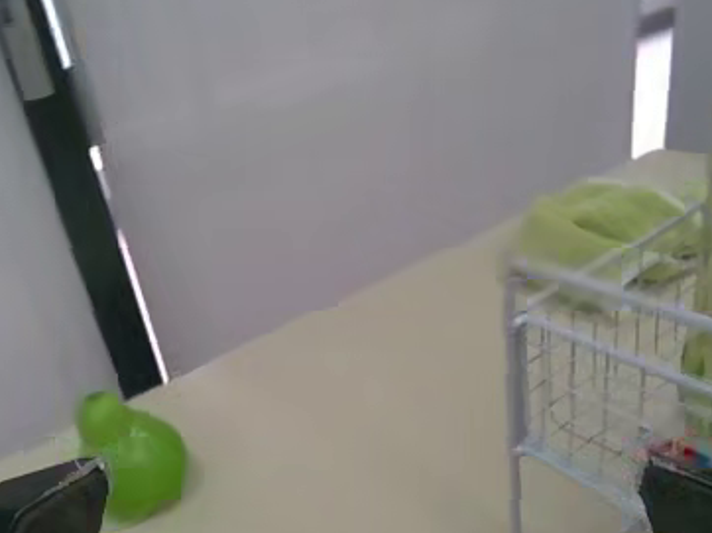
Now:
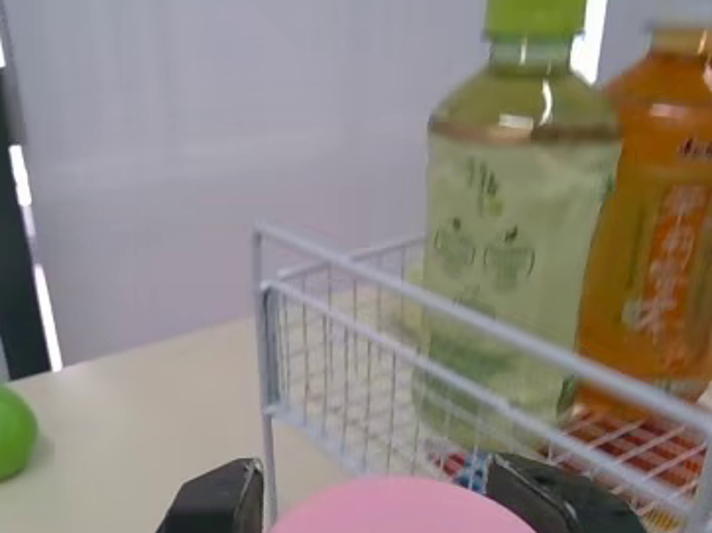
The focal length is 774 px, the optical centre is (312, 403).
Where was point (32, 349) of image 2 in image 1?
[142, 353]
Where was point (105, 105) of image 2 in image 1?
[181, 89]
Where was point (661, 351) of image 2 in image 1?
out of view
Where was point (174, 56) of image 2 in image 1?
[244, 24]
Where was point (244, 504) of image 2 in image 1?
on the gripper
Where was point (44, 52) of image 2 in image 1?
[113, 44]
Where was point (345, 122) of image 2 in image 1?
[425, 63]
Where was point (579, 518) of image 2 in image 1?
on the gripper
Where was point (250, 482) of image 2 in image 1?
on the gripper
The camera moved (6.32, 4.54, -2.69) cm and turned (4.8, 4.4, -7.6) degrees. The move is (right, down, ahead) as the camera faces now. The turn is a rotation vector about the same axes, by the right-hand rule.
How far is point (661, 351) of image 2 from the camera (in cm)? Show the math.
In image 1: out of view, so can't triangulate
Depth by eye ≈ 26.5 cm
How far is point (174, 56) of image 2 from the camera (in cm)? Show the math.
In image 1: (244, 24)
Lens distortion: small
Without the rotation = (244, 24) rotated by (-4.8, -4.4, 7.6) degrees = (233, 90)
Disparity in x = 233 − 174 = 59 px
Pixels from centre = 233 − 312 = -79 px
Depth = (focal length × move right − pixels from centre × move ahead) ÷ disparity = (774 × 6.32 − (-79) × (-2.69)) ÷ 59 = (4891.68 − 212.51) ÷ 59 = 4679.17 ÷ 59 = 79.3 cm
